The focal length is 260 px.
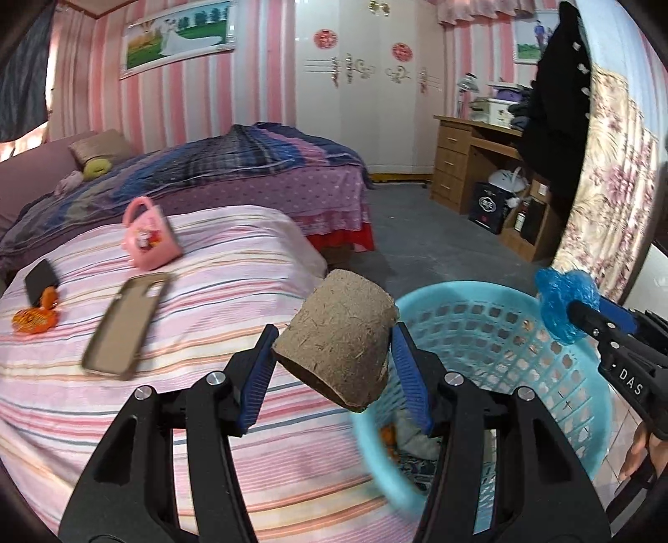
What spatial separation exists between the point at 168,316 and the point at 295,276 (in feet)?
0.482

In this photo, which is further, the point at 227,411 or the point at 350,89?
the point at 350,89

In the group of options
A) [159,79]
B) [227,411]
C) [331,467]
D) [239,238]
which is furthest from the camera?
[159,79]

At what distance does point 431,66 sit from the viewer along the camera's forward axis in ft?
6.244

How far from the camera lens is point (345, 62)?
1727 millimetres

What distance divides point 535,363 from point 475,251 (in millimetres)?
1264

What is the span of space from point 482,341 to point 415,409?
0.834 ft

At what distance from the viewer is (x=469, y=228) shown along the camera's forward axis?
62.37 inches

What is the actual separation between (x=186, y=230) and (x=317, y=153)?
2.110ft

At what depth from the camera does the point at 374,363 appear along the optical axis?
0.108 meters

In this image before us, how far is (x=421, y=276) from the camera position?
44.59 inches

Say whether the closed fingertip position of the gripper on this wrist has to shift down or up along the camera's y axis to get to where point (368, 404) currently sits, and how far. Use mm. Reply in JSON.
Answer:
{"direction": "down", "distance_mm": 30}

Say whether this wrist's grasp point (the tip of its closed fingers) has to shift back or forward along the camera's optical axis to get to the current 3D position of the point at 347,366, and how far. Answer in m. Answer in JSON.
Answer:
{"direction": "back", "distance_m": 0.029}

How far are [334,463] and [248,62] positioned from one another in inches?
117.07

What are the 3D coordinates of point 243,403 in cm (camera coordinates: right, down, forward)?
(-2.8, 4.2, 6.8)

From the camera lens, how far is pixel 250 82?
2058 millimetres

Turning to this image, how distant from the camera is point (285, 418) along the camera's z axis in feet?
0.466

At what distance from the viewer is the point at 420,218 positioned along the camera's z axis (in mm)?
1704

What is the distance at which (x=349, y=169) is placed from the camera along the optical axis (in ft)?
2.882

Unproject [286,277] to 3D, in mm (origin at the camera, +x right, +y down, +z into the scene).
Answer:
(-52, 12, 279)

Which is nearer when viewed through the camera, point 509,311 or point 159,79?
point 509,311

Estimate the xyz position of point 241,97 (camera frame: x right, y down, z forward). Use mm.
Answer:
(-952, -1726, 2122)

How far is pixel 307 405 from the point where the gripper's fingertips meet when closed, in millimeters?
63

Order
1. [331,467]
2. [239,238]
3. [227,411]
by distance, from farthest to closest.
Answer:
1. [239,238]
2. [331,467]
3. [227,411]

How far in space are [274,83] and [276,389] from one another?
2858 mm

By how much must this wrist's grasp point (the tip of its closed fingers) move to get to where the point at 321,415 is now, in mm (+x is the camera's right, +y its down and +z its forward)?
(-8, 62, 16)
